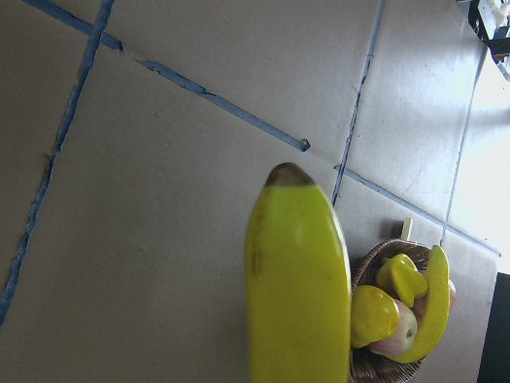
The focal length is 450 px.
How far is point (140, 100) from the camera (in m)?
0.409
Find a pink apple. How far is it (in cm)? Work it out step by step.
Location: (399, 342)
Edges: (385, 354), (411, 310)
Size in pixels = √((411 − 385)² + (354 − 310)²) = 51 px
Actual size ≈ 7.4 cm
Distance = focal length × actual size / size in pixels = 450 × 7.4 / 51 = 65.3 cm
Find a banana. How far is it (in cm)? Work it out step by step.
Location: (432, 328)
Edges: (406, 363), (448, 266)
Size in pixels = √((448 − 406)² + (363 − 266)²) = 106 px
Actual size ≈ 16.1 cm
Distance = focal length × actual size / size in pixels = 450 × 16.1 / 106 = 68.3 cm
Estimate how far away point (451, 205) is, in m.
0.924
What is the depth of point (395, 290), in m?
0.672
